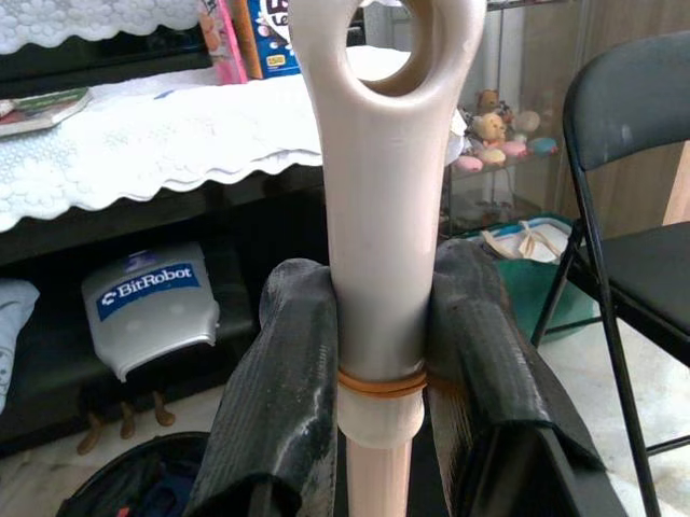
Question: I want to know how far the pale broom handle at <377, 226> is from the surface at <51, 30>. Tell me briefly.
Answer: I'd say 0.900 metres.

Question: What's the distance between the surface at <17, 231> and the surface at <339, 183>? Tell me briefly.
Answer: Close to 0.632 metres.

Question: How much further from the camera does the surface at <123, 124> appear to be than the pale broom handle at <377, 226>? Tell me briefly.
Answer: It's 0.474 metres farther away.

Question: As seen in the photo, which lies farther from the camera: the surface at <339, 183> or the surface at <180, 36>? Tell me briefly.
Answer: The surface at <180, 36> is further away.

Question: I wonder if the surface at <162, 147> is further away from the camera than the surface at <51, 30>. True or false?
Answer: False.

